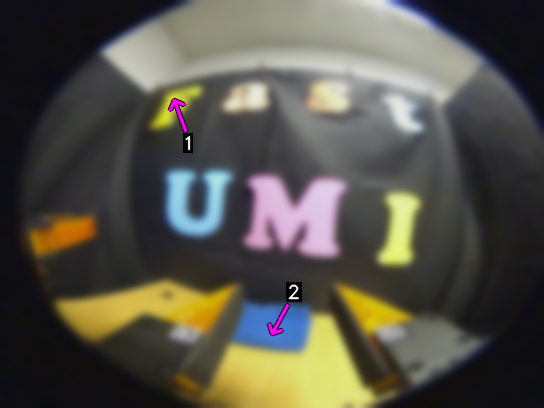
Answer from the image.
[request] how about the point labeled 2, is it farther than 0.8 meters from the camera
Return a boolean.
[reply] False
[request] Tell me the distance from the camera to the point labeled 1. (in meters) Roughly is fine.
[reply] 0.72 meters
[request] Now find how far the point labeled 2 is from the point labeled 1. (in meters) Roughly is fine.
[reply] 1.25 meters
